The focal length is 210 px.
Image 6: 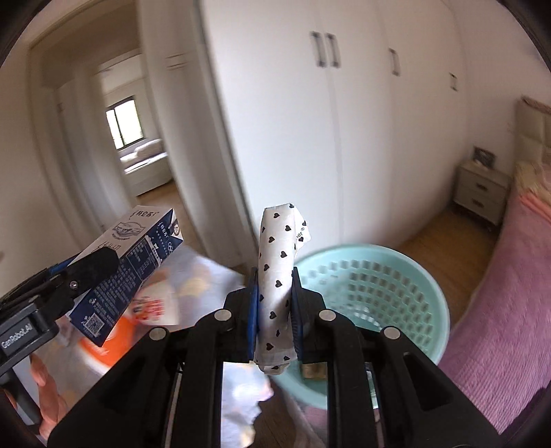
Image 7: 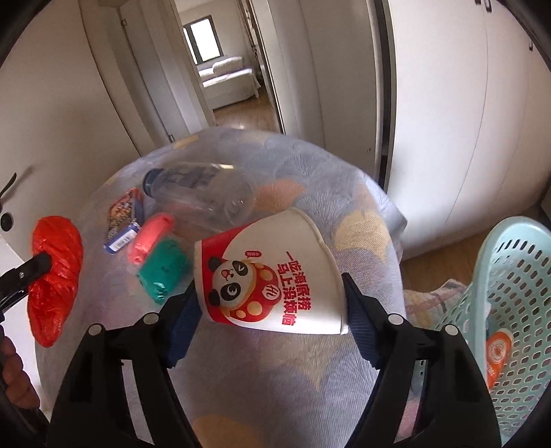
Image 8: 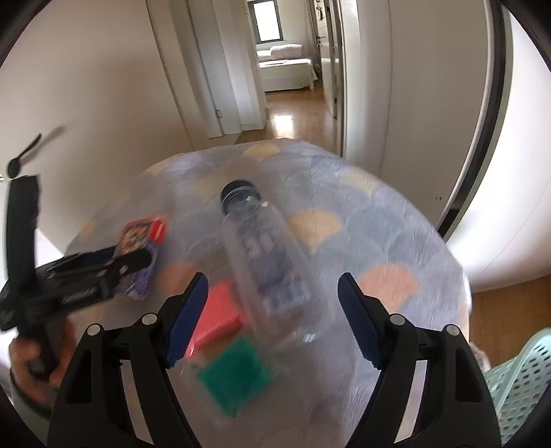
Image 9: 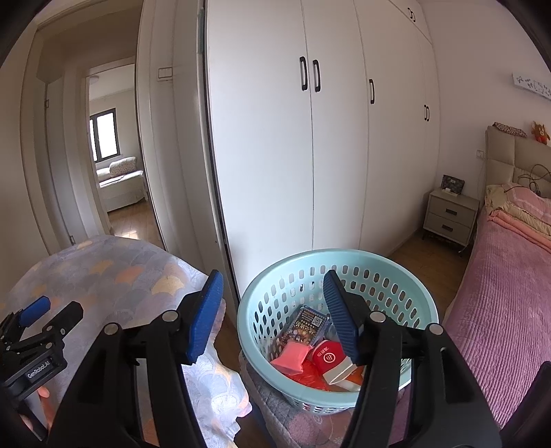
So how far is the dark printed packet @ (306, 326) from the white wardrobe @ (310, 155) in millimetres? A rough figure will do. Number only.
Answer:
556
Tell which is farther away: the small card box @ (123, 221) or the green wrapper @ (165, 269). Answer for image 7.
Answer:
small card box
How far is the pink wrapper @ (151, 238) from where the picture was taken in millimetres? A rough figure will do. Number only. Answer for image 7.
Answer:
177
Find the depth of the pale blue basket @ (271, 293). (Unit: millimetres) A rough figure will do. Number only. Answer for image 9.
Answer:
330
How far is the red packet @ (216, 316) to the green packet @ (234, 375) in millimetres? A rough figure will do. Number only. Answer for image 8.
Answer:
51
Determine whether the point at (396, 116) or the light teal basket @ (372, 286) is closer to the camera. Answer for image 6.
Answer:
light teal basket @ (372, 286)
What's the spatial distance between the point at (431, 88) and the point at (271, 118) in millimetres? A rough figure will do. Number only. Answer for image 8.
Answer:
2316
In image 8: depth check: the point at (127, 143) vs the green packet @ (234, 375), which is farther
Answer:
point at (127, 143)
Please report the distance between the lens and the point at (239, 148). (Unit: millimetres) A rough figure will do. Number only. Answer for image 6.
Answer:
510
